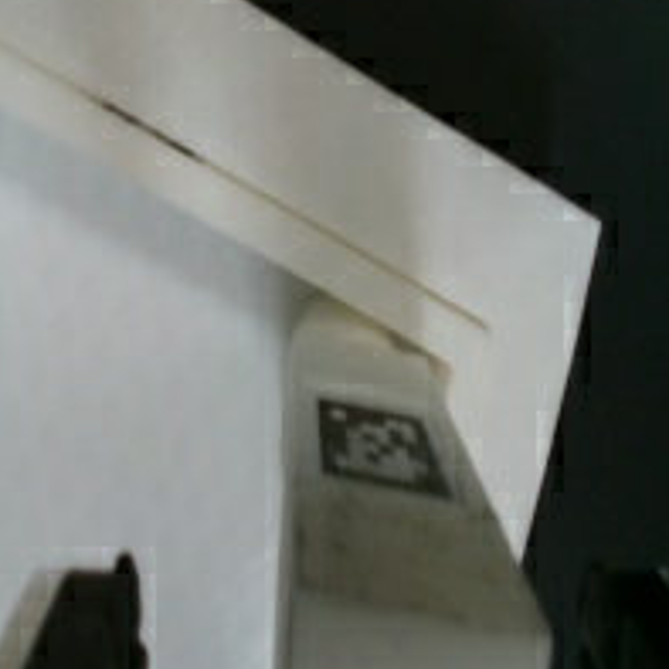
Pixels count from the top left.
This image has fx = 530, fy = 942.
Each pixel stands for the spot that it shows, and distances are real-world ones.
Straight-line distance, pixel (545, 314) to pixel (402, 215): 4 cm.
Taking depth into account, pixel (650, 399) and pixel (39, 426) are 17 cm apart.
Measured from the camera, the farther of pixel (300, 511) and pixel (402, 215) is pixel (402, 215).
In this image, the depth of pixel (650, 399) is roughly 16 cm.
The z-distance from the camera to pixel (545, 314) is 12 cm.
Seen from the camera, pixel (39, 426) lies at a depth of 14 cm.
